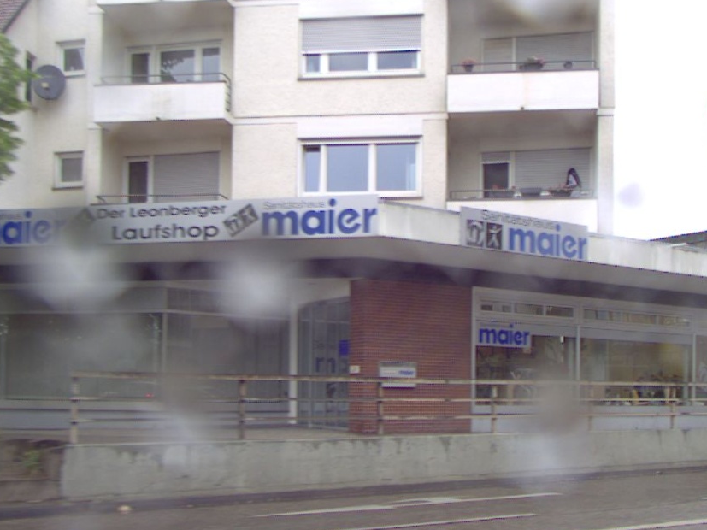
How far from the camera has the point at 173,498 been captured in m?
10.5

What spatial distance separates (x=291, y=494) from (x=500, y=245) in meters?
5.85

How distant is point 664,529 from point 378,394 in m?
5.50

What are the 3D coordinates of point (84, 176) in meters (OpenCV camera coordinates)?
(-6.59, -2.06, 20.68)

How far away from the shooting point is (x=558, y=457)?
14.9 metres

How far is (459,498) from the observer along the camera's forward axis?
1341cm

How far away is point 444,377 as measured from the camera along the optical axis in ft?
44.5

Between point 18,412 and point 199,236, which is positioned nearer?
point 199,236

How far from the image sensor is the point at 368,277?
15.1m

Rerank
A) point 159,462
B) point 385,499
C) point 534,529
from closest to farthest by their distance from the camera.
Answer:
1. point 534,529
2. point 159,462
3. point 385,499

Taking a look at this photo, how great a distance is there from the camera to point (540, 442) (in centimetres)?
1462

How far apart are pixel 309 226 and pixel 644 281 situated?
352 inches

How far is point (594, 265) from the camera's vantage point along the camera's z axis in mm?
16985

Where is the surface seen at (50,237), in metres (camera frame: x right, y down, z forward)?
(-5.24, -0.46, 14.47)

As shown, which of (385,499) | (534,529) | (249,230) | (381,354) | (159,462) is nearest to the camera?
(534,529)

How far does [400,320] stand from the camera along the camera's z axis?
15.3m

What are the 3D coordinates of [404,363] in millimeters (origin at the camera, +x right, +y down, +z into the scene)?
(916, 1727, 15228)

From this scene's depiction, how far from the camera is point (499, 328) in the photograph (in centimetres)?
1663

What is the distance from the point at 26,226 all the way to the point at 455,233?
7386 millimetres

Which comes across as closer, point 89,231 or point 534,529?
point 534,529

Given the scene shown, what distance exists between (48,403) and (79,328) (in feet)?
5.01

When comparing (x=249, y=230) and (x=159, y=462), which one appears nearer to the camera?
(x=159, y=462)

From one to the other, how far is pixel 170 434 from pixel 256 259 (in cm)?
364
